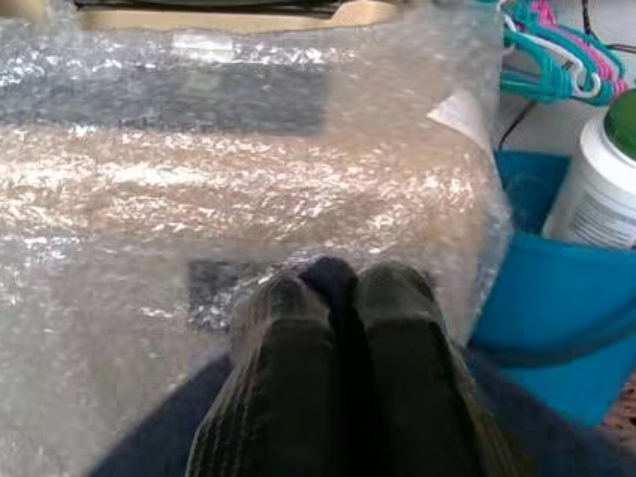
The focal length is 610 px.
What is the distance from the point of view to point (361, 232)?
0.292 meters

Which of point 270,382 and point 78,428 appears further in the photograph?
point 78,428

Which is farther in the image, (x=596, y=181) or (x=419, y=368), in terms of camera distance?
(x=596, y=181)

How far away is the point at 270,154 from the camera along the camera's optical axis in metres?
0.284

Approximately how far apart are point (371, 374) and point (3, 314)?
287 mm

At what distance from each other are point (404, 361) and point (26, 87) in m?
0.301

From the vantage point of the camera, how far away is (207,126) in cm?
29.0

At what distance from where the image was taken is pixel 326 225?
290mm

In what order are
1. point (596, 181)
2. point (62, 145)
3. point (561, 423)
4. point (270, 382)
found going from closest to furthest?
point (270, 382)
point (561, 423)
point (62, 145)
point (596, 181)

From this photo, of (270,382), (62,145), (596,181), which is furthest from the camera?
(596,181)

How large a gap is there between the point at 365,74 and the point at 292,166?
8.5 cm

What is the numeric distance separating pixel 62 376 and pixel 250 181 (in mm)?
146

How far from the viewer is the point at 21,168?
0.906 ft

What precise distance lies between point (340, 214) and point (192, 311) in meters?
0.088

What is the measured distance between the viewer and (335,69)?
13.31 inches

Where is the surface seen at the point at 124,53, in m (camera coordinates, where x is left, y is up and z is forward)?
(0.106, 0.102, 0.332)

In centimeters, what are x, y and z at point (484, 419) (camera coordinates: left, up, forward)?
(-1.8, -1.9, 6.5)

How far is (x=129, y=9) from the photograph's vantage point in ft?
1.727

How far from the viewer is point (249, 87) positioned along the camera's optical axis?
0.320 metres

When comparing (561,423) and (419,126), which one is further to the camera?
(419,126)

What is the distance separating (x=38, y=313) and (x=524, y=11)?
0.495 meters

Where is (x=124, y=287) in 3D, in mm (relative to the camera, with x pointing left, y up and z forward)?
(95, -24, 295)

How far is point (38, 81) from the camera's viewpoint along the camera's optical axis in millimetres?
310
